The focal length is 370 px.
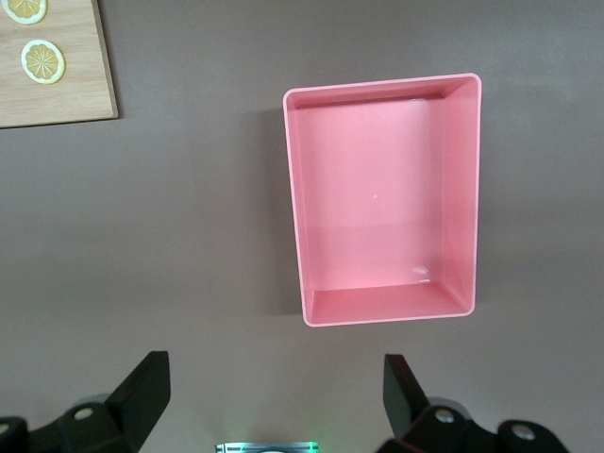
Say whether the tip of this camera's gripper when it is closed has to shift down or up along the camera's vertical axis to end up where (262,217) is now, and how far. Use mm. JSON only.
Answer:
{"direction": "up", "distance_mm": 77}

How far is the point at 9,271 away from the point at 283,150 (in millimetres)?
510

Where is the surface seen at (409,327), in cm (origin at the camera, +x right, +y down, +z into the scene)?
(18.1, 17.1, 62.8)

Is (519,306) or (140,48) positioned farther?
(519,306)

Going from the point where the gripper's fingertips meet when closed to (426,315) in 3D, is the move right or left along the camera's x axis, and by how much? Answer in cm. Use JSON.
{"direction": "right", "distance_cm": 18.4}

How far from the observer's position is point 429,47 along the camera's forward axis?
52.2 centimetres

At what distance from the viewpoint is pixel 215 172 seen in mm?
571

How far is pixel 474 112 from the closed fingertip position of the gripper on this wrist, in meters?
0.422

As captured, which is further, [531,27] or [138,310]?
[138,310]

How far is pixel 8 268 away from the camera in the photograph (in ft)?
2.015

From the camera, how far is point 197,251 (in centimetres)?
60.2

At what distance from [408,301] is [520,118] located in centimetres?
32.3

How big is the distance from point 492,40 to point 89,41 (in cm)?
57.7

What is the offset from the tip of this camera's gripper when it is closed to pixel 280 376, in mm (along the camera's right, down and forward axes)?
(-32, 207, 493)

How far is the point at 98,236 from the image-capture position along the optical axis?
1.964ft

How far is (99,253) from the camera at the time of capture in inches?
23.85

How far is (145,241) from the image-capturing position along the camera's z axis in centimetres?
59.9

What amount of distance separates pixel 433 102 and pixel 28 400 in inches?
34.75

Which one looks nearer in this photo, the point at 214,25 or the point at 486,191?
the point at 214,25

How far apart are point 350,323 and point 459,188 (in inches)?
9.73

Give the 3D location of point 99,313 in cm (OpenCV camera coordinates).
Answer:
(-35.7, 15.0, 63.2)

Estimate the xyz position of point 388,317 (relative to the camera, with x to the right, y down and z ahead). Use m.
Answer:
(0.120, 0.128, 0.521)

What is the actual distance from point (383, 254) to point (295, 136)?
0.235 metres

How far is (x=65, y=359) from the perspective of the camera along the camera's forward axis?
65.5 cm

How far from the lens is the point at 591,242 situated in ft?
1.918
